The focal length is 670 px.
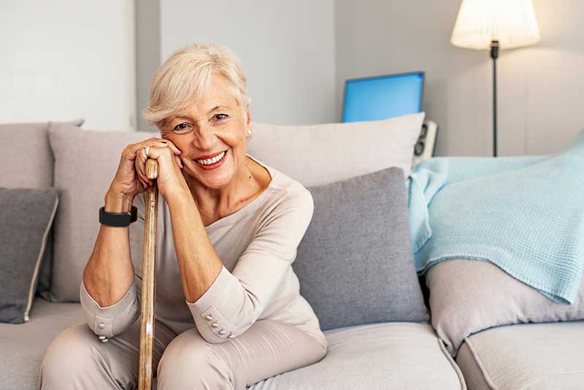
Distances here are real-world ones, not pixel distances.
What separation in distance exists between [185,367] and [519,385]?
65cm

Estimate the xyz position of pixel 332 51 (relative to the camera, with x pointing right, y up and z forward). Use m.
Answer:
(0.25, 0.90, 4.18)

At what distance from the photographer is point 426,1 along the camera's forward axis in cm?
351

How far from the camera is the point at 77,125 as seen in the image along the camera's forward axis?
2.21 metres

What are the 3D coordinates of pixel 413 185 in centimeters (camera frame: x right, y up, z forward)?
(36, 3, 197)

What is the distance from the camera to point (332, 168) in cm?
196

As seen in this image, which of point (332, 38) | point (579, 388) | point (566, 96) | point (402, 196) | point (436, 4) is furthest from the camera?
point (332, 38)

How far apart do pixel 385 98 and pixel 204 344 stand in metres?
2.44

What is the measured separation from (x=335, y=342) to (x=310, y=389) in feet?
1.10

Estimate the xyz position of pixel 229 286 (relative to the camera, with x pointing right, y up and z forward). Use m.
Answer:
(-0.12, -0.18, 1.31)

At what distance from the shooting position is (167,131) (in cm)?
152

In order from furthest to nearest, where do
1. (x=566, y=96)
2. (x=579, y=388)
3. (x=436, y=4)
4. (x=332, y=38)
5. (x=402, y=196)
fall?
(x=332, y=38) → (x=436, y=4) → (x=566, y=96) → (x=402, y=196) → (x=579, y=388)

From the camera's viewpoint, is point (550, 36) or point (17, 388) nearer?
point (17, 388)

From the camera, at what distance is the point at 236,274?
138cm

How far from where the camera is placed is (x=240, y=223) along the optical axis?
155 centimetres

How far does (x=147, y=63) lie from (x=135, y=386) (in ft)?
8.83

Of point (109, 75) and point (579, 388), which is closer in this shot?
point (579, 388)

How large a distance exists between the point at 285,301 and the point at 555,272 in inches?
26.8

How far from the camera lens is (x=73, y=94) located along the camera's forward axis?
3693 millimetres

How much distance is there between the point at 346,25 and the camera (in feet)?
13.3

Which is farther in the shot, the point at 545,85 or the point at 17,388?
the point at 545,85

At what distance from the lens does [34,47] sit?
3.53m

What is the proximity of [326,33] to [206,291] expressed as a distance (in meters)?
3.13
